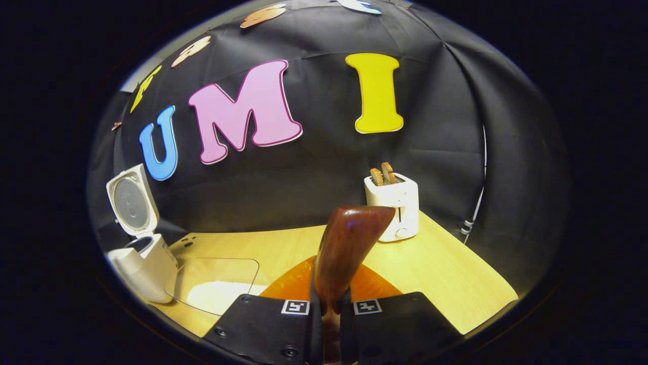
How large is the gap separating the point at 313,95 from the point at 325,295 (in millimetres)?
469

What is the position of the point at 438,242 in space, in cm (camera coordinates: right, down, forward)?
(29.5, 16.1, 32.8)

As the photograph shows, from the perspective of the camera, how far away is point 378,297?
0.228ft

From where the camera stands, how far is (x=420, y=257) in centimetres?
30.2

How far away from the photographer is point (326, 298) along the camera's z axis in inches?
2.90

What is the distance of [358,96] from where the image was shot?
38.0 cm

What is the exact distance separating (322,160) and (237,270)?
0.450m

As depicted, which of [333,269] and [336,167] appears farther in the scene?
[336,167]

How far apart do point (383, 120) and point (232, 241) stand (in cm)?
72.9

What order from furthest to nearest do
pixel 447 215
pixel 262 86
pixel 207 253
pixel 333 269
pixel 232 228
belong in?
pixel 232 228 → pixel 447 215 → pixel 207 253 → pixel 262 86 → pixel 333 269

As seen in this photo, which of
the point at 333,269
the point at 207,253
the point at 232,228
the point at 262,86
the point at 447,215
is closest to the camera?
the point at 333,269

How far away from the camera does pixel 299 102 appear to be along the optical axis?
387 millimetres

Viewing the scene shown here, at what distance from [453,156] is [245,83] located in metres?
0.703

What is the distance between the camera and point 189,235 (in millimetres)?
620

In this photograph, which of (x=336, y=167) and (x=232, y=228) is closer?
(x=336, y=167)

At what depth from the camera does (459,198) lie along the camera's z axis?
456 millimetres

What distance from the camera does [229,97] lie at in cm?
35.6

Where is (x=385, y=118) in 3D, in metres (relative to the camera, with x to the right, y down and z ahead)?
(0.171, -0.224, 0.409)

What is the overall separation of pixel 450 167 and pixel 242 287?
2.379ft

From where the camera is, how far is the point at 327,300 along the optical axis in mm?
73

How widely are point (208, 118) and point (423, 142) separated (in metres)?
0.689

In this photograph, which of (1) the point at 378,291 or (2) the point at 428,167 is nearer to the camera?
(1) the point at 378,291

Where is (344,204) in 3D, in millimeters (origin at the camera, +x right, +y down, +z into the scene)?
(67, 64, 563)
